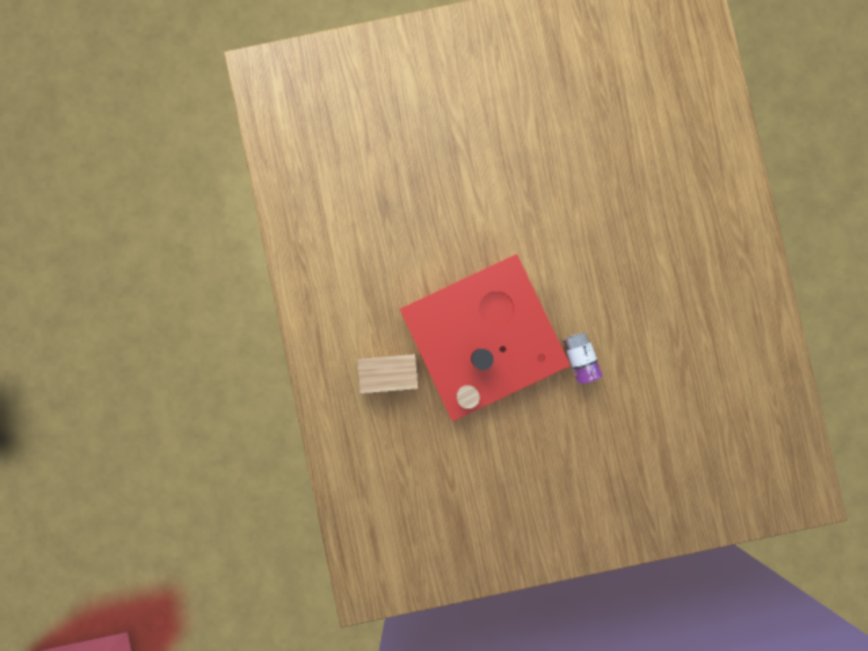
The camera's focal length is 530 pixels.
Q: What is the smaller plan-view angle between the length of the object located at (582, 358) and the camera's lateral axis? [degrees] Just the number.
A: 70
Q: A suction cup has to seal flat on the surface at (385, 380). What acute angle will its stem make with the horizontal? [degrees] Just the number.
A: 90
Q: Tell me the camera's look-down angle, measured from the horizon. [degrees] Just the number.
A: 88
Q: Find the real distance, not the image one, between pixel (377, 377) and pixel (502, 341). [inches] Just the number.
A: 6.6
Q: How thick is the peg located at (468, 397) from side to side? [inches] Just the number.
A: 1.1
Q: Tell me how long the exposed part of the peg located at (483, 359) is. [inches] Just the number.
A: 1.2
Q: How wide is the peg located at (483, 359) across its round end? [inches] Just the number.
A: 1.1
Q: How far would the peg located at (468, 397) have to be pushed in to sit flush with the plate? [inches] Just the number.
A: 0.5
